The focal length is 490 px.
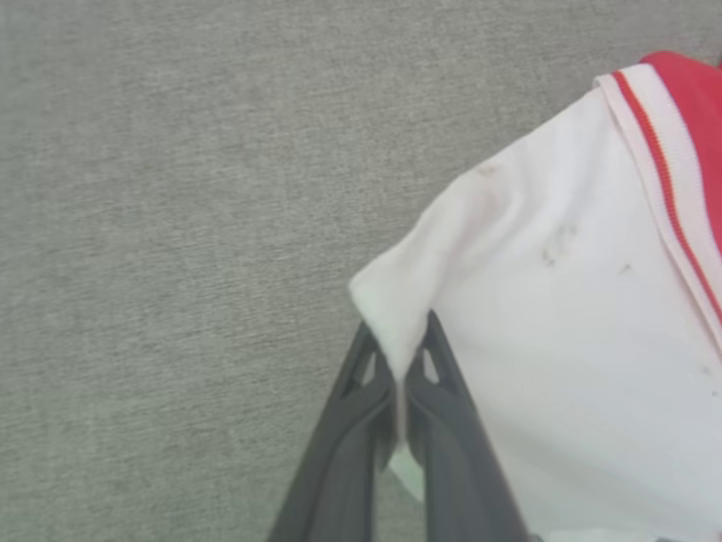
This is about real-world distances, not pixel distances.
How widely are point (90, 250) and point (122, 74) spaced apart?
0.065 metres

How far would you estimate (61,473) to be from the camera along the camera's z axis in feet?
0.506

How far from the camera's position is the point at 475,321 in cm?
12.7

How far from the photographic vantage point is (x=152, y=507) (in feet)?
0.492

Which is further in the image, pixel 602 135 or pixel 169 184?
pixel 169 184

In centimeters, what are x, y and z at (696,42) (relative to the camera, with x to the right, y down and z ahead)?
(12.1, -8.3, 16.3)

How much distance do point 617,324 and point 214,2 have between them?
17.9 centimetres

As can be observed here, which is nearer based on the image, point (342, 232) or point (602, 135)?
point (602, 135)

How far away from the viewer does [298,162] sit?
167 mm

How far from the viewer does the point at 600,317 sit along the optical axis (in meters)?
0.128

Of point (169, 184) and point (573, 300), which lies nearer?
point (573, 300)

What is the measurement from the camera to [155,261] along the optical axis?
165 mm

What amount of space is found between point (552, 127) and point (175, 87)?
129mm

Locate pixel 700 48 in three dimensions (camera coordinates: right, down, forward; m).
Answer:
(0.122, -0.081, 0.162)

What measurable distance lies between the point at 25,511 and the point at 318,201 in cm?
12.9

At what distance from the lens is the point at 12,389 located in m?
0.161

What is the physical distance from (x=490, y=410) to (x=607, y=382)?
0.033 meters

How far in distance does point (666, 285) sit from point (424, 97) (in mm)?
99

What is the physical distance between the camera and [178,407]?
0.155 meters

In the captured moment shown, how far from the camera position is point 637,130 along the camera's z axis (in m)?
0.135

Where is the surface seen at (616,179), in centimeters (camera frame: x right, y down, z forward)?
(7.3, -2.7, 13.3)
